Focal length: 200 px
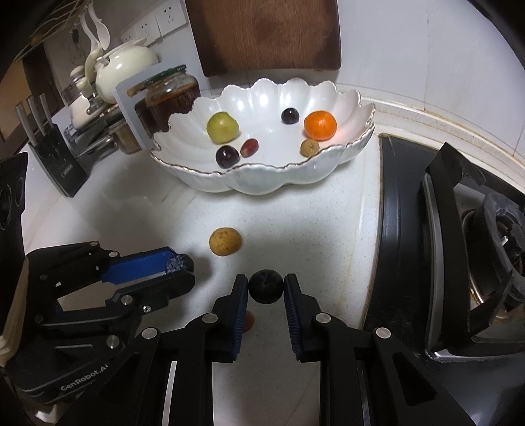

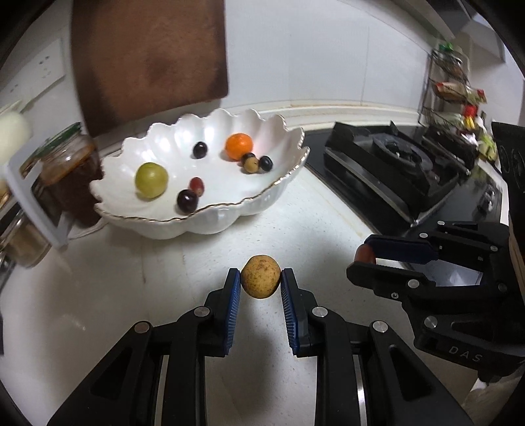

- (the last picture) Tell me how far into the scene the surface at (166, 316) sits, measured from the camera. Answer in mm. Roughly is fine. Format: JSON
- {"value_mm": 155}
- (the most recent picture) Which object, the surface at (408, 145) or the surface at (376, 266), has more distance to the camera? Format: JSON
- {"value": "surface at (408, 145)"}
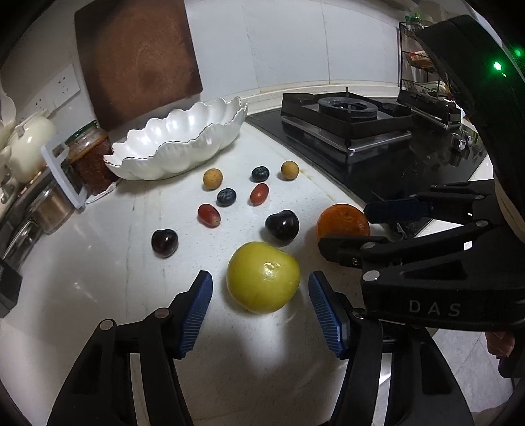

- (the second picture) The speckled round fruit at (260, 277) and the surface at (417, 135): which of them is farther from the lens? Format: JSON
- {"value": "surface at (417, 135)"}
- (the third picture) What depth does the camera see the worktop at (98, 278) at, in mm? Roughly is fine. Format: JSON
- {"value_mm": 178}
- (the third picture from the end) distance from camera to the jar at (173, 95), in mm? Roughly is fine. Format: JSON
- {"value_mm": 257}
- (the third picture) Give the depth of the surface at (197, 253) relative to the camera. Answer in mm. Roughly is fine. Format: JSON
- {"value_mm": 185}
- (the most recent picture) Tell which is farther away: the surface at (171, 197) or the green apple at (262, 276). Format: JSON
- {"value": "surface at (171, 197)"}
